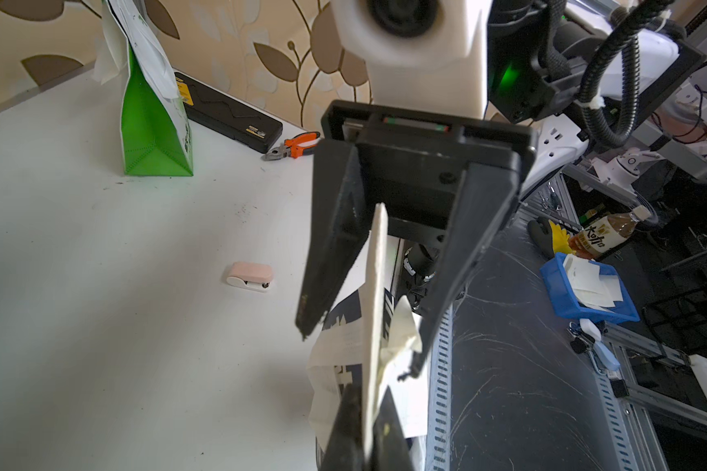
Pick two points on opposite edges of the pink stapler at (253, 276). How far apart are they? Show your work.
Real size: about 6.7 cm
Opposite edges: (227, 271), (272, 280)
Size in the image = sqrt((272 - 227)^2 + (280 - 271)^2) = 46 px
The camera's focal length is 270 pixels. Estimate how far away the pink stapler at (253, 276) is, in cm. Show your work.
Distance = focal length * real size / size in the image = 270 * 6.7 / 46 = 39.3 cm
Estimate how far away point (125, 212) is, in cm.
41.9
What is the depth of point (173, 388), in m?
0.329
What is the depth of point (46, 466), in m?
0.267
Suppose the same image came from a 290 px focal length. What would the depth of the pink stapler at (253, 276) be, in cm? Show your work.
Distance = focal length * real size / size in the image = 290 * 6.7 / 46 = 42.2 cm
